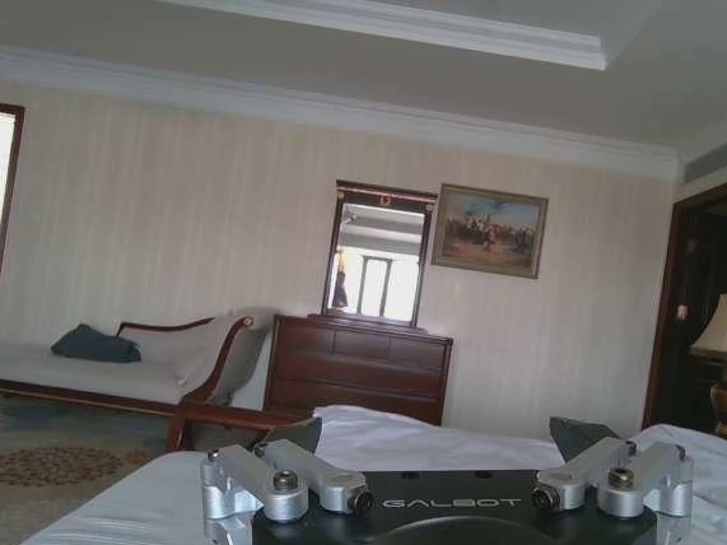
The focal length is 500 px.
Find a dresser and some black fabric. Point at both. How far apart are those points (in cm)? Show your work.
Dresser: pixel (326, 362), depth ≈ 311.5 cm
Black fabric: pixel (83, 343), depth ≈ 317.8 cm
Gap in the image plane ≈ 156.5 cm
Depth gap = 317.8 - 311.5 = 6.3 cm
Distance = √(gap in the image plane² + depth gap²) = √(156.5² + 6.3²) = 156.6 cm
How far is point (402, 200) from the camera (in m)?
3.534
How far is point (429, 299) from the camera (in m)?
3.590
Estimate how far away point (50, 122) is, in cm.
350.1
